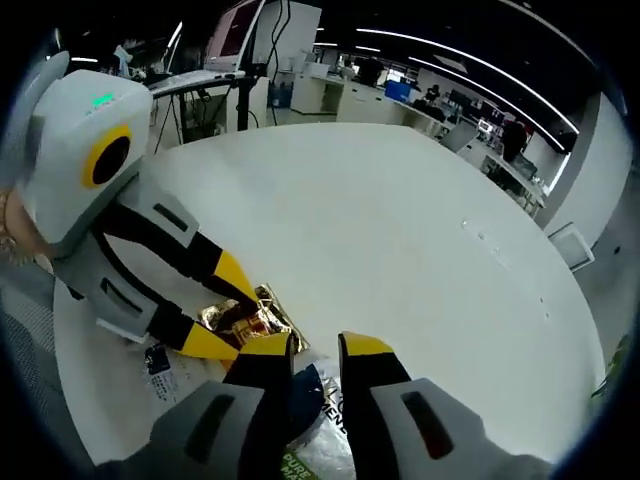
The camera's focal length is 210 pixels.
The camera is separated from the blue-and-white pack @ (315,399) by eleven centimetres.
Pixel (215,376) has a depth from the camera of eleven centimetres.
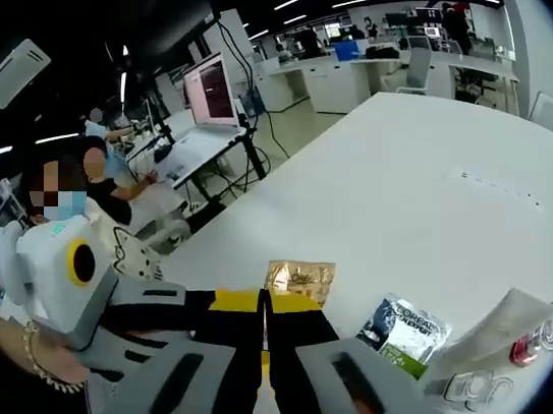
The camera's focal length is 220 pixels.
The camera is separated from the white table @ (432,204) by thirty-four centimetres.
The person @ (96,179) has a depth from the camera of one hundred one centimetres.
